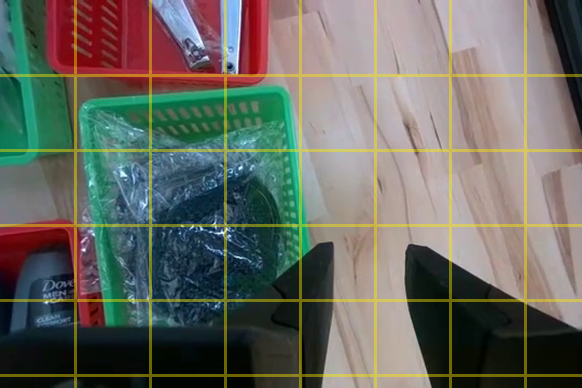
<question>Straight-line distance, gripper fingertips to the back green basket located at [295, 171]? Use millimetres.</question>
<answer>106</answer>
